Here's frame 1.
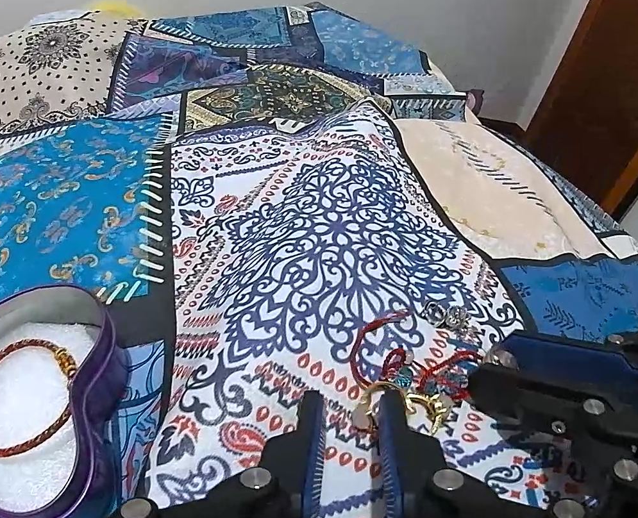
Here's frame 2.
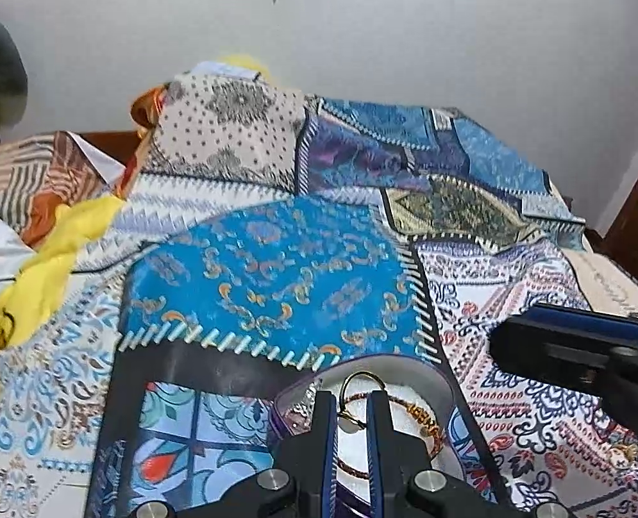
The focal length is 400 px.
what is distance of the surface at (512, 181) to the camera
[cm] 72
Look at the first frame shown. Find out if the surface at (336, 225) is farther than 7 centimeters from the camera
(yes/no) yes
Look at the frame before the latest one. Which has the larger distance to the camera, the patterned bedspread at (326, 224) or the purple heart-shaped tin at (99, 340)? patterned bedspread
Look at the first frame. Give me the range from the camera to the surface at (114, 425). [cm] 14
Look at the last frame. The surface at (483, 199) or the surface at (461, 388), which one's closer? surface at (461, 388)
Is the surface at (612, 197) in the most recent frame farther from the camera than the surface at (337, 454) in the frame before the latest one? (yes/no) yes
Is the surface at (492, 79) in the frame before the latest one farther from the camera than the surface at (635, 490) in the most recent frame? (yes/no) yes
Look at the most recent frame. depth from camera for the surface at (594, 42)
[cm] 126
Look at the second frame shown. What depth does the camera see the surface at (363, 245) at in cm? 35
